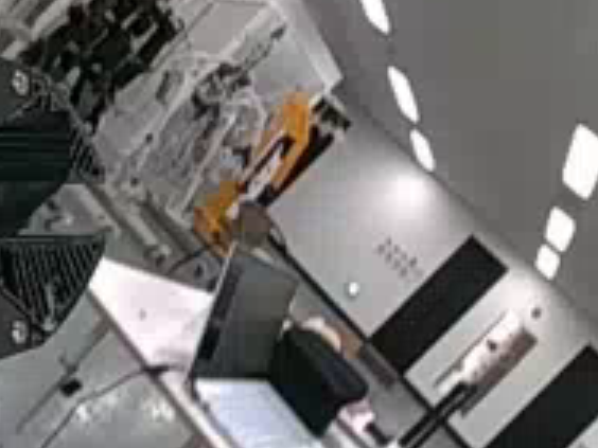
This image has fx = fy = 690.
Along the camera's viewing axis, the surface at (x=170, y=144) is 5.5 m out.
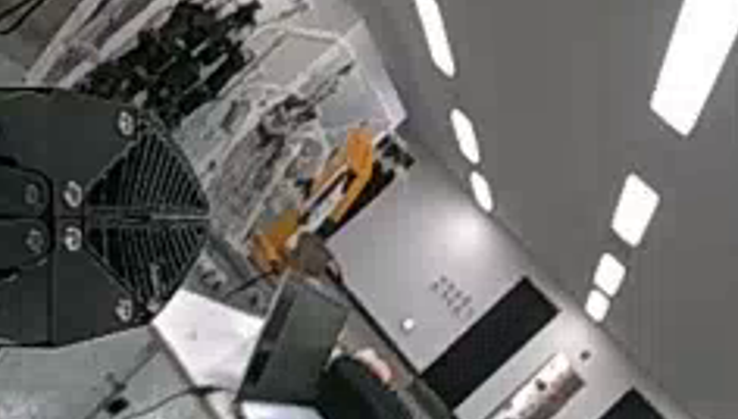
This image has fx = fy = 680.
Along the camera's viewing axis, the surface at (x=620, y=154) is 4.7 m out.
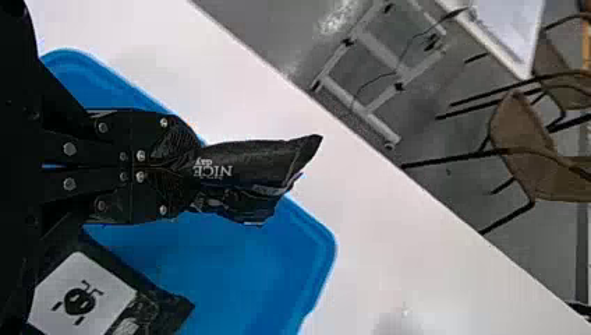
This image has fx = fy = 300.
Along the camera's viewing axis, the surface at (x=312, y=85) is 1.4 m out.
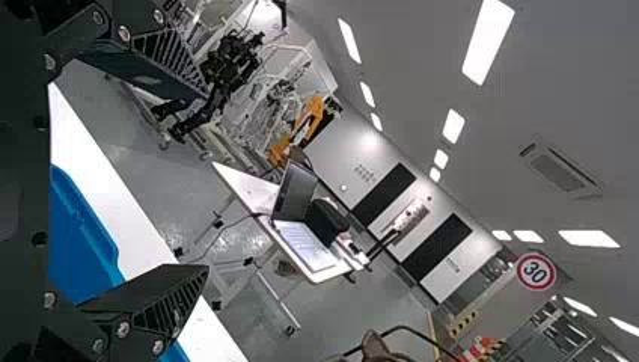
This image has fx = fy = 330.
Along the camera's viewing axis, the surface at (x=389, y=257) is 9.0 m out.
